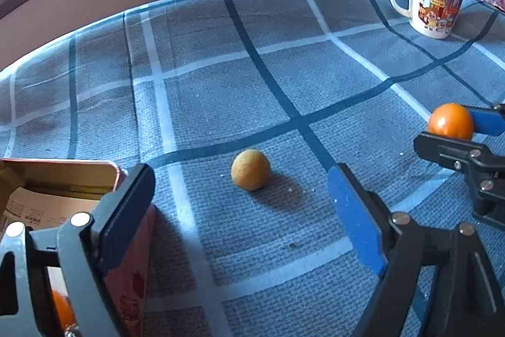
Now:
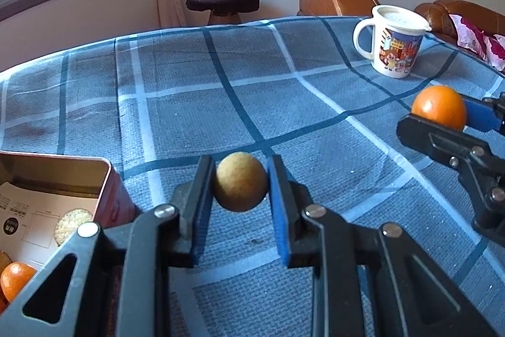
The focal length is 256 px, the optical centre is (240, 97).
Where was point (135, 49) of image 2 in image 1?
[147, 22]
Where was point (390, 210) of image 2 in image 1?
[441, 201]
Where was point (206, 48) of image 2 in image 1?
[227, 12]
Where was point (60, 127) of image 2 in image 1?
[72, 119]
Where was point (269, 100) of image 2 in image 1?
[302, 68]
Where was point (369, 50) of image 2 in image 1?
[406, 7]
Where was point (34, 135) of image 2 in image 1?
[45, 131]
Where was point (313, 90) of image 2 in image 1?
[351, 54]
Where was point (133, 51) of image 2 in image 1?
[144, 23]
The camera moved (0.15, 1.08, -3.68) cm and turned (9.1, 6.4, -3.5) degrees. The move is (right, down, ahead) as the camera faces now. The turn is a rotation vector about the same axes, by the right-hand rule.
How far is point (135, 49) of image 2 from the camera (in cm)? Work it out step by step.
Same point in image 1: (147, 22)
Lens distortion: too large to triangulate
Depth by eye: about 31.8 cm
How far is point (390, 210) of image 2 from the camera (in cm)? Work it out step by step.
Same point in image 1: (441, 201)
Lens distortion: too large to triangulate
Depth by eye: about 16.3 cm
